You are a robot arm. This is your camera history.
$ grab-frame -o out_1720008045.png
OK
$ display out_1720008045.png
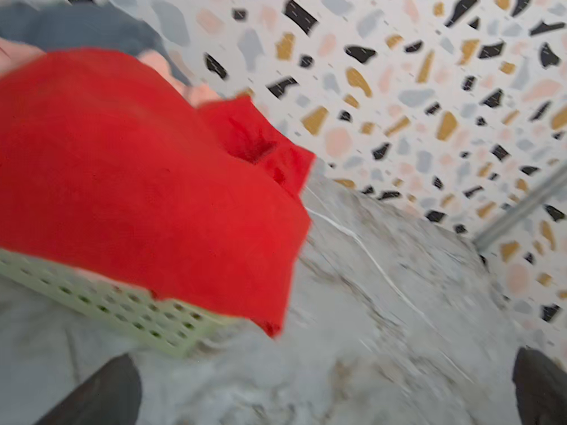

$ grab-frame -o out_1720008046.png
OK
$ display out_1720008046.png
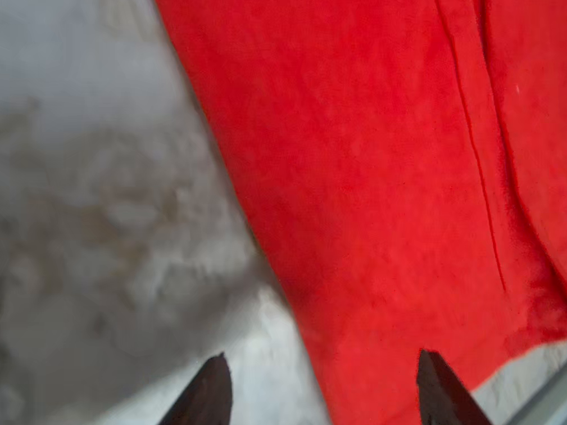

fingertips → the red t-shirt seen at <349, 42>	9.6 centimeters
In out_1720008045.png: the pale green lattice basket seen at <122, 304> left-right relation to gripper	Left
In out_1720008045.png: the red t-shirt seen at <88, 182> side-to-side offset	13.6 centimeters left
